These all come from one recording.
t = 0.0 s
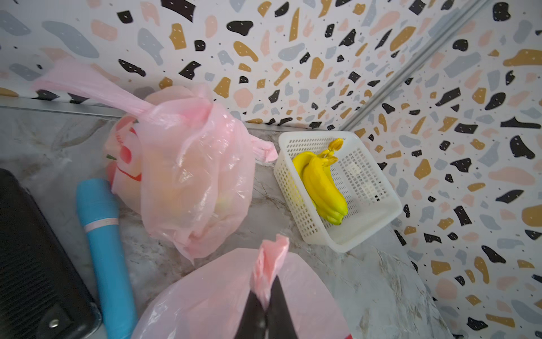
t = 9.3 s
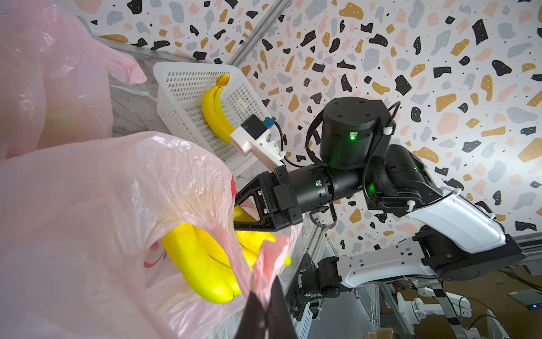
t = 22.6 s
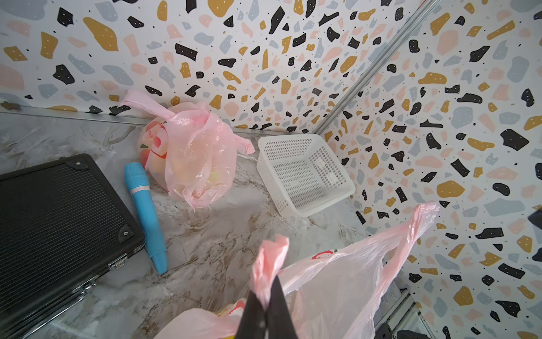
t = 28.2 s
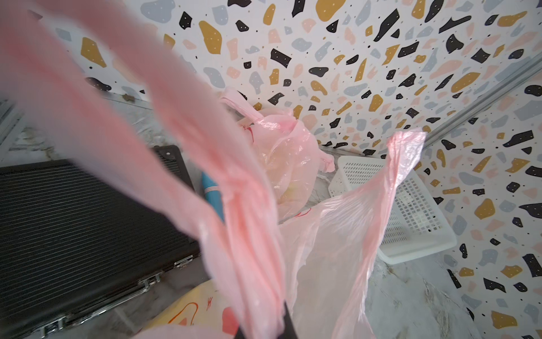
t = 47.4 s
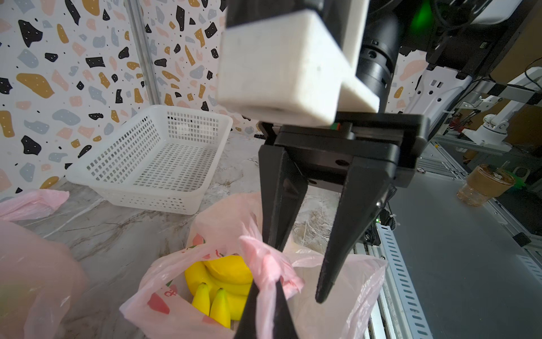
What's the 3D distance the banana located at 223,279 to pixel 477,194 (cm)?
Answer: 81.6
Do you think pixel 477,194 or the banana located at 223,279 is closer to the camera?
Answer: banana located at 223,279
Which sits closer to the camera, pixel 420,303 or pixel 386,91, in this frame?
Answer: pixel 386,91
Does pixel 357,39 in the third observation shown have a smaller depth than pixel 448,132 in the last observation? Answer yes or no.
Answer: Yes
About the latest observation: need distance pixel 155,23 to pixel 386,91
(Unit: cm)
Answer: 78.3
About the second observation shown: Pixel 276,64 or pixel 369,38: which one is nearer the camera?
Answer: pixel 369,38
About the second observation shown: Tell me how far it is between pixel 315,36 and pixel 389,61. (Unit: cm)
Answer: 25.8
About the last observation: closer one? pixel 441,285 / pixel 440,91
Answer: pixel 440,91
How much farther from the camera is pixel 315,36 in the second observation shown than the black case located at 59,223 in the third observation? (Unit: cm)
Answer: 36.8
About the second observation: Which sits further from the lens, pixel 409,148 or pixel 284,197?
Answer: pixel 409,148
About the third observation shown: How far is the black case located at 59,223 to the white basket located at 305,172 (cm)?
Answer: 67.8
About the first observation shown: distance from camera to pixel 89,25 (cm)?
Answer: 27.9
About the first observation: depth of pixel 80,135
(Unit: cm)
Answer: 32.3
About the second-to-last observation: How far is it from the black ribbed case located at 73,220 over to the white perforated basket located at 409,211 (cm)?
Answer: 82.2
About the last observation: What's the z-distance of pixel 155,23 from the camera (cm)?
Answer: 62.3
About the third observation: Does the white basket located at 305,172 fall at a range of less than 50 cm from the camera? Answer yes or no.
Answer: No
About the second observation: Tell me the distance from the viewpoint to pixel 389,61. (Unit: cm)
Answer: 60.2
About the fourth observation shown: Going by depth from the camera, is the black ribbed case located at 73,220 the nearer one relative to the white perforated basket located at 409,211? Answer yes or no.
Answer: Yes
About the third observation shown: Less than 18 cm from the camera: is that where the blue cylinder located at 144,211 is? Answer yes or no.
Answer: No
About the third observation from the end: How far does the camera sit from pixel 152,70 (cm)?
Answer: 46.0
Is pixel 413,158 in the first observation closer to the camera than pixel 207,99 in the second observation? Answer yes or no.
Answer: No
